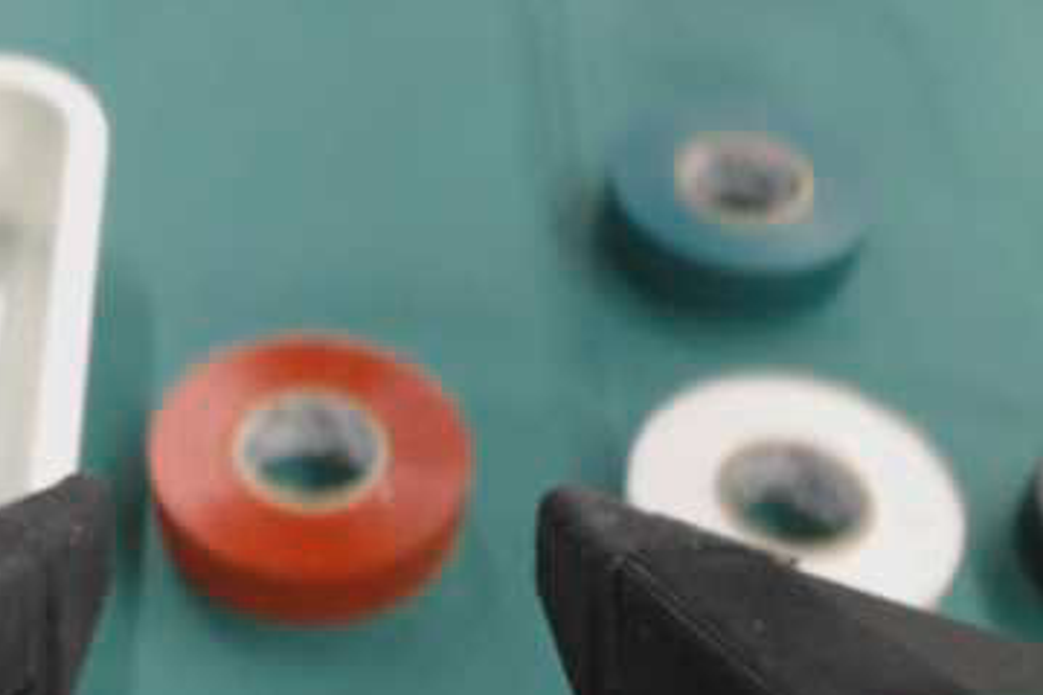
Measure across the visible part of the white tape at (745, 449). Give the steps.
Physical size ≈ 7.4 cm
Edge pixels: (655, 414), (965, 532)
Size in pixels = √((965 - 655)² + (532 - 414)²) = 332 px
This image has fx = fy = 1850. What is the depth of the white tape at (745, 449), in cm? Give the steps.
Distance from the camera = focal length · physical size / size in pixels = 1850 · 7.4 / 332 = 41.2 cm
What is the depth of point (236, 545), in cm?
41.1
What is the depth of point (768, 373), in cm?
47.6
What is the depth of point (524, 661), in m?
0.413
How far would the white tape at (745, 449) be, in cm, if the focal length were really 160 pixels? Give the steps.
Distance from the camera = focal length · physical size / size in pixels = 160 · 7.4 / 332 = 3.6 cm
